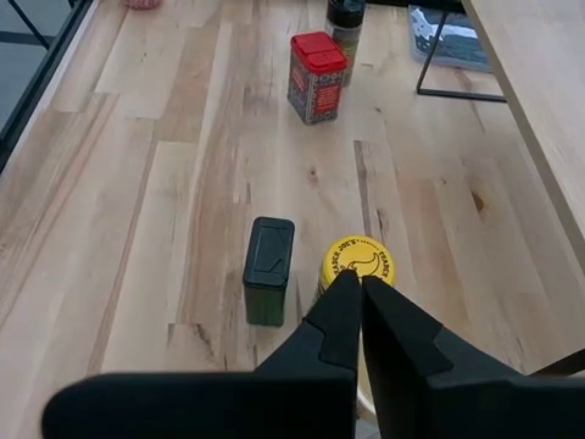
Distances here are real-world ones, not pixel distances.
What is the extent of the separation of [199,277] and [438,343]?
316 mm

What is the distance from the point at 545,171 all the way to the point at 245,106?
1.126 ft

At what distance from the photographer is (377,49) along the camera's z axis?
23.03 inches

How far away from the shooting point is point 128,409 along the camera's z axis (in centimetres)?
3.7

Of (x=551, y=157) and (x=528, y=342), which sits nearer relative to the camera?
(x=551, y=157)

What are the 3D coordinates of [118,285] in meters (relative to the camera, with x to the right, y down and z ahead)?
(-0.149, 0.057, 0.352)

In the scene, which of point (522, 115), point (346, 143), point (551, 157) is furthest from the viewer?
point (346, 143)

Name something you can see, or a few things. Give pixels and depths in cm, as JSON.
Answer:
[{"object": "yellow-lidded jar", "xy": [357, 261], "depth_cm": 25.5}, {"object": "black square tin", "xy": [267, 268], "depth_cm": 27.9}, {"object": "red tin", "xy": [316, 74], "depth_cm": 42.1}]

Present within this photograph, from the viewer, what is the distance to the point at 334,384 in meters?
0.035

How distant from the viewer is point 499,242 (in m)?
0.402

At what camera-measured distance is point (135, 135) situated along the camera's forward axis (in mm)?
453

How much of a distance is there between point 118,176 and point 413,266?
0.313m

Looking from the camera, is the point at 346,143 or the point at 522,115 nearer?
the point at 522,115

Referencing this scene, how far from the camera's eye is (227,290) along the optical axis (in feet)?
1.167

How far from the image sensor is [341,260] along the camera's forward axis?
256 mm

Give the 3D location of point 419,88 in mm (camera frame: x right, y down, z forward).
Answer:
(176, -180, 533)

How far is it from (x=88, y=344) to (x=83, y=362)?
0.046ft

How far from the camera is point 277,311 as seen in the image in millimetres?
310
